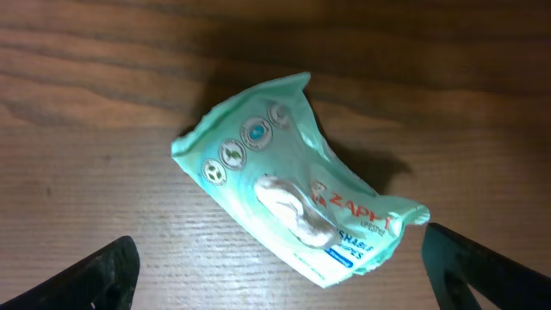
Query: What is the separation between the fingertips and the mint-green plastic wipes pack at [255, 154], in cm? Answer in JSON.
Result: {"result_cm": 4.3}
